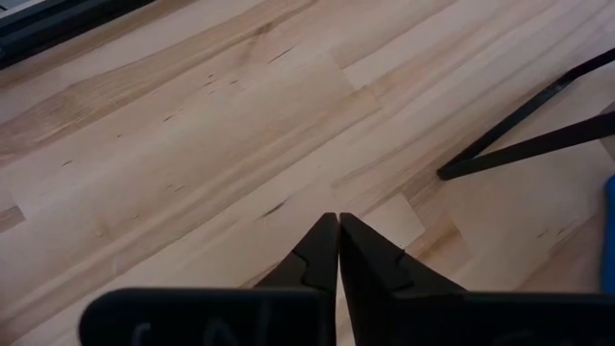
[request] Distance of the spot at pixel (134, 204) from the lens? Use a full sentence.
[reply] The distance from the camera to the spot at pixel (134, 204) is 23.4cm.
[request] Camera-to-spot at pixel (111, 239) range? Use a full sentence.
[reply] The spot at pixel (111, 239) sits 22.8cm from the camera.
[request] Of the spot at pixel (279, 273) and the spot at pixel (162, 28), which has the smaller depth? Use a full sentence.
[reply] Of the two, the spot at pixel (279, 273) and the spot at pixel (162, 28), the one nearest the camera is the spot at pixel (279, 273).
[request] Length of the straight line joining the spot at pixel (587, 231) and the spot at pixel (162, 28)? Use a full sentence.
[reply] The spot at pixel (162, 28) lies at a distance from the spot at pixel (587, 231) of about 43.4cm.
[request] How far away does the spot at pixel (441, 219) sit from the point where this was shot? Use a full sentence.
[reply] The spot at pixel (441, 219) appears at a camera distance of 27.6cm.
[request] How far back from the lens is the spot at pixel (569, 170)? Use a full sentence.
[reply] Looking through the camera, the spot at pixel (569, 170) is about 30.7cm away.
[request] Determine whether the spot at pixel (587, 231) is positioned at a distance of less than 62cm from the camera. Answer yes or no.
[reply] yes
